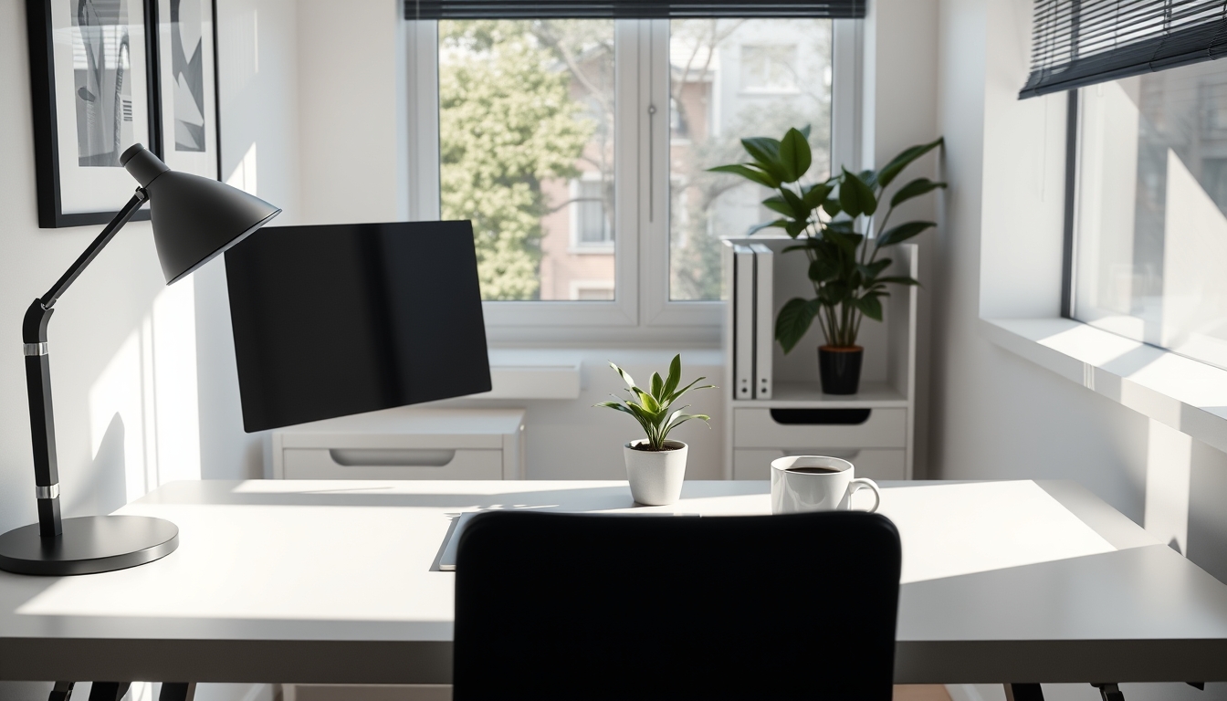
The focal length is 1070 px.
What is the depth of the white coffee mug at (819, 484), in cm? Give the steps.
Endpoints: (771, 491), (879, 489)
Actual size ≈ 15.6 cm
Size in pixels = √((879 - 771)² + (491 - 489)²) = 108 px
Depth = focal length · actual size / size in pixels = 1070 · 15.6 / 108 = 154.6 cm
